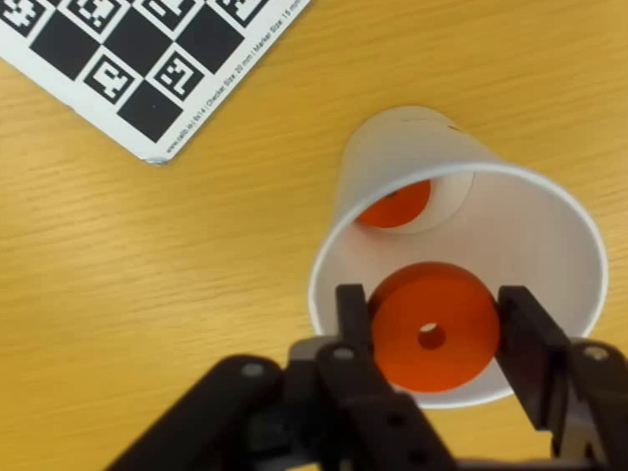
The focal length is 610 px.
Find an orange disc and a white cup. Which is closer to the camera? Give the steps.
Orange disc: at (433, 314), depth ≈ 16.2 cm
White cup: at (504, 226), depth ≈ 23.8 cm
Compare the depths: 16.2 < 23.8
Closer to the camera: orange disc
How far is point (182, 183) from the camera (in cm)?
28.0
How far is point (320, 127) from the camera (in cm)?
27.0
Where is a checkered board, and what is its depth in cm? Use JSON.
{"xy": [137, 22], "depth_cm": 23.8}
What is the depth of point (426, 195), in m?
0.269
